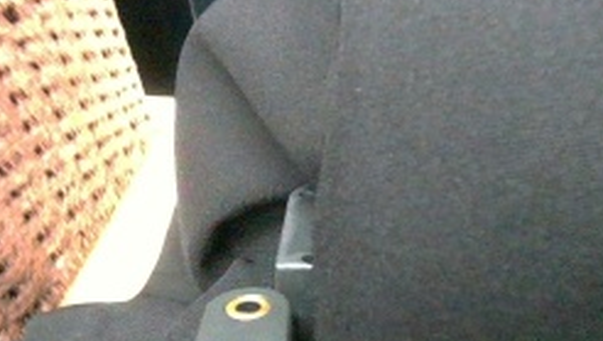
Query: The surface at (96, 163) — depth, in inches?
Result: 11.6 in
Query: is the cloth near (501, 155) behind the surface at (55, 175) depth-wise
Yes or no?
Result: No
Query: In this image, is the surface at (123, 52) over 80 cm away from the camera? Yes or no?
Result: No
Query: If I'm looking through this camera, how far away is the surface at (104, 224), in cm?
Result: 29.2 cm
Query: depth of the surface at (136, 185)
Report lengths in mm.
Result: 335 mm
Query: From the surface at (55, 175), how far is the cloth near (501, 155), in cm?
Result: 23.9 cm
